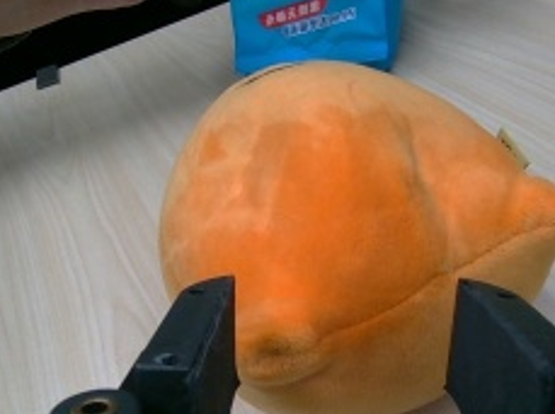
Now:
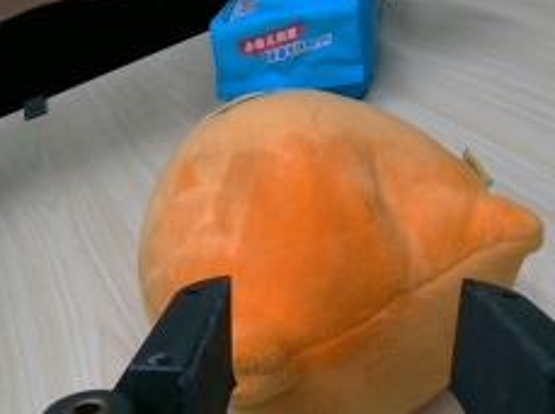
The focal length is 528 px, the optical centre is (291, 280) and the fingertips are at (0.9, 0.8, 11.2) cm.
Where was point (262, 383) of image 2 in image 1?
[293, 364]
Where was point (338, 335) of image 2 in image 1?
[372, 317]
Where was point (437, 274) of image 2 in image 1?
[475, 257]
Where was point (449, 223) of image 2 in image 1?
[489, 205]
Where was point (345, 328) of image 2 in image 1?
[379, 310]
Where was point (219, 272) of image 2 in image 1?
[244, 252]
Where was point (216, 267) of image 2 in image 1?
[245, 242]
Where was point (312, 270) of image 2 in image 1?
[347, 249]
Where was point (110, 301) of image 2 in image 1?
[125, 276]
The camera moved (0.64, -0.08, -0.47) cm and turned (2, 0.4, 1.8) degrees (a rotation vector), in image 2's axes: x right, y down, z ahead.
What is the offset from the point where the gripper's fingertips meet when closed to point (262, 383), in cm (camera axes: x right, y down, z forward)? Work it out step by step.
Same point in image 1: (293, 364)
Lens distortion: small
Corrected for the turn = (293, 364) rotated by (-2, -0.4, -1.8) degrees = (292, 383)
Shift in x = 292 − 262 = 30 px
Pixels from centre = 292 − 291 = 1 px
Depth = (focal length × move right − pixels from centre × move ahead) / shift = (528 × 0.64 − 1 × (-0.47)) / 30 = (337.92 − (-0.47)) / 30 = 338.39 / 30 = 11.3 cm
Right of the camera = (x − centre x) × depth / focal length = (262 − 291) × 11.3 / 528 = -0.6 cm
Down from the camera = (y − centre y) × depth / focal length = (383 − 280) × 11.3 / 528 = 2.2 cm
Offset = (right, down, depth) − fingertips = (-0.6, 2.2, 11.3) − (0.9, 0.8, 11.2) = (-1.5, 1.4, 0.1) cm
Would the fingertips close on that exact spot? maybe
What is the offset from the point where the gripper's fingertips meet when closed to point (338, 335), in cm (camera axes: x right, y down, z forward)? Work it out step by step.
Same point in image 1: (372, 317)
Lens distortion: small
Corrected for the turn = (372, 317) rotated by (-2, -0.4, -1.8) degrees = (370, 333)
Shift in x = 370 − 338 = 32 px
Pixels from centre = 370 − 291 = 79 px
Depth = (focal length × move right − pixels from centre × move ahead) / shift = (528 × 0.64 − 79 × (-0.47)) / 32 = (337.92 − (-37.13)) / 32 = 375.05 / 32 = 11.7 cm
Right of the camera = (x − centre x) × depth / focal length = (338 − 291) × 11.7 / 528 = 1.0 cm
Down from the camera = (y − centre y) × depth / focal length = (335 − 280) × 11.7 / 528 = 1.2 cm
Offset = (right, down, depth) − fingertips = (1.0, 1.2, 11.7) − (0.9, 0.8, 11.2) = (0.1, 0.4, 0.5) cm
Would the fingertips close on that exact spot? yes
